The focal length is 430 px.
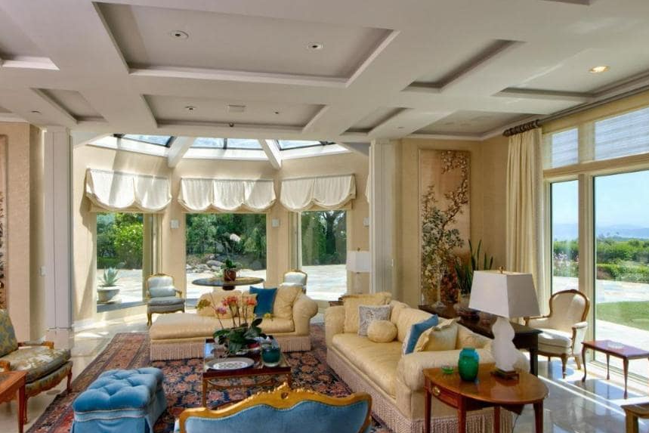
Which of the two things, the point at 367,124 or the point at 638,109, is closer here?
the point at 638,109

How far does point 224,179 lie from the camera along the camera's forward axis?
927 centimetres

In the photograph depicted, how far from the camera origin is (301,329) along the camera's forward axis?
5876 mm

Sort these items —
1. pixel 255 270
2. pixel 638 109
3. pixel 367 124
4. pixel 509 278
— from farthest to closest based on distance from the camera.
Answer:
1. pixel 255 270
2. pixel 367 124
3. pixel 638 109
4. pixel 509 278

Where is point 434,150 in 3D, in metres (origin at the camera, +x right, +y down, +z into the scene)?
(1.81, -1.08, 7.23)

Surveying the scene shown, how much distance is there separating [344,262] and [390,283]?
2.40 m

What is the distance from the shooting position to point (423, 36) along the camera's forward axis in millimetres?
3363

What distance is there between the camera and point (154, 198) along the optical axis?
869 centimetres

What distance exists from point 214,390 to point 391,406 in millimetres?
1941

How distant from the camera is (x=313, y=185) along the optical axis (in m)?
9.04

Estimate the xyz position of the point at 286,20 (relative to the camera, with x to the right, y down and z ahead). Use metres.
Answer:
(-0.29, -1.47, 3.30)

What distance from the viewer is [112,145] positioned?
782cm

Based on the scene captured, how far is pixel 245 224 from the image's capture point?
32.2ft

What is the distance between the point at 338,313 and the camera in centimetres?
532

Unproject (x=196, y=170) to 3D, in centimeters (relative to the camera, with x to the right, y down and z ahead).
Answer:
(-277, -98, 918)

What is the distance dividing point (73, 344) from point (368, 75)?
5.47 metres

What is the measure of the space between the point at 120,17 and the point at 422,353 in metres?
3.42

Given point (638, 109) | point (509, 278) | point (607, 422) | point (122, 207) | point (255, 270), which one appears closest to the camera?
point (509, 278)

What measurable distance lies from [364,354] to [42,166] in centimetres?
527

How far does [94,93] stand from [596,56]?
4891 mm

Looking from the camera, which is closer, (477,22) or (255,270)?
(477,22)

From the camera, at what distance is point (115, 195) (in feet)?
26.2

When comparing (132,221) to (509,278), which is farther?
(132,221)
